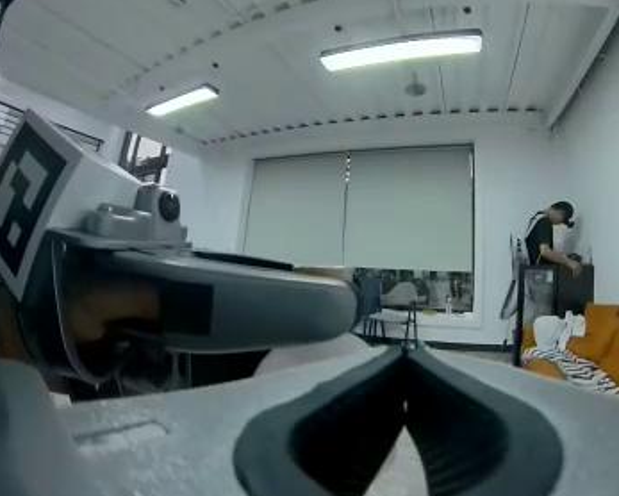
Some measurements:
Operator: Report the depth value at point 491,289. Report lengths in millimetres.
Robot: 2793 mm.
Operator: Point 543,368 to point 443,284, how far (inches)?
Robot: 77.0 in.
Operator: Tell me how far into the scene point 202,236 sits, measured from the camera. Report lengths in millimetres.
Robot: 5297 mm.
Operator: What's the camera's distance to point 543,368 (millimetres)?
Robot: 1410 mm.
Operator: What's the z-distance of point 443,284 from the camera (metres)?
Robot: 3.311 m.
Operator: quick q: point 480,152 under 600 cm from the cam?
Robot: Yes.
